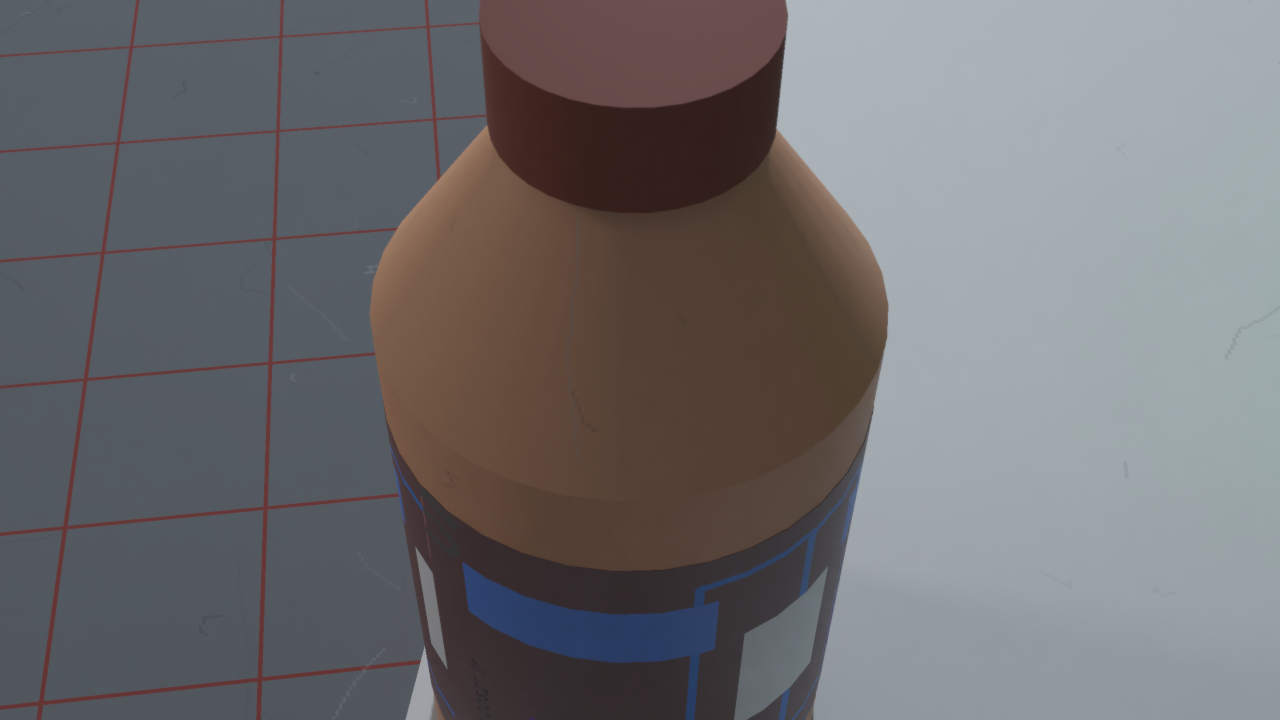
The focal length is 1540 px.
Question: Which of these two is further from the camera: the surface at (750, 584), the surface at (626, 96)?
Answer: When the surface at (750, 584) and the surface at (626, 96) are compared by camera distance, the farther is the surface at (750, 584).

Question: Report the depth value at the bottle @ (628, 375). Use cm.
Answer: The bottle @ (628, 375) sits 15.6 centimeters from the camera.

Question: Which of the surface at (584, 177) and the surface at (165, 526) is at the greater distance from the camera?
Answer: Comparing the surface at (165, 526) and the surface at (584, 177), the more distant object is the surface at (165, 526).

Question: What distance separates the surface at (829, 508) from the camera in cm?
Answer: The surface at (829, 508) is at a depth of 17.9 centimeters.

